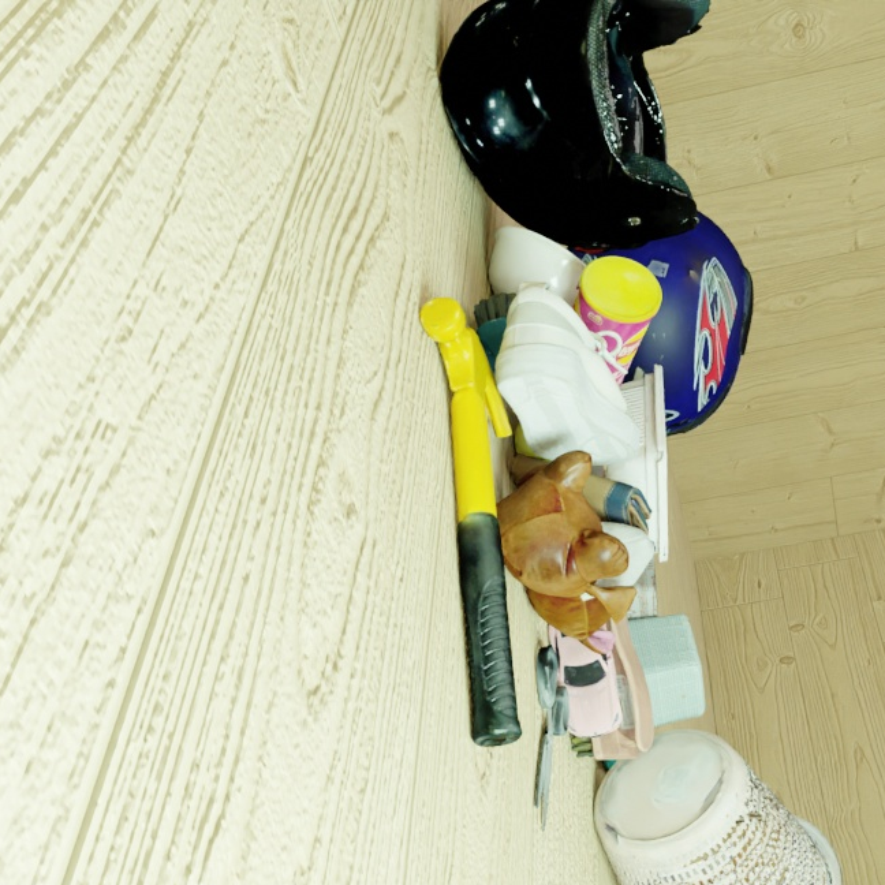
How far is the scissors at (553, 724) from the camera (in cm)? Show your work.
Opposite edges: (548, 645), (544, 827)
Real size across the view ≈ 14.8 cm
Apparent size = sqrt((548 - 544)^2 + (827 - 645)^2) = 182 px
Focal length ≈ 1250 px
Depth = focal length * real size / apparent size = 1250 * 14.8 / 182 = 101.6 cm
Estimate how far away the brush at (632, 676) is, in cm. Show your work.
Opposite edges: (617, 622), (624, 760)
Real size across the view ≈ 12.7 cm
Apparent size = sqrt((624 - 617)^2 + (760 - 622)^2) = 138 px
Depth = focal length * real size / apparent size = 1250 * 12.7 / 138 = 115.0 cm
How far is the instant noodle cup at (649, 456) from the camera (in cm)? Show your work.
Opposite edges: (652, 371), (659, 562)
Real size across the view ≈ 18.8 cm
Apparent size = sqrt((659 - 652)^2 + (562 - 371)^2) = 191 px
Depth = focal length * real size / apparent size = 1250 * 18.8 / 191 = 123.0 cm
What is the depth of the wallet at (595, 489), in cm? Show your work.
Opposite edges: (508, 464), (651, 515)
Real size across the view ≈ 13.2 cm
Apparent size = sqrt((651 - 508)^2 + (515 - 464)^2) = 152 px
Depth = focal length * real size / apparent size = 1250 * 13.2 / 152 = 108.6 cm
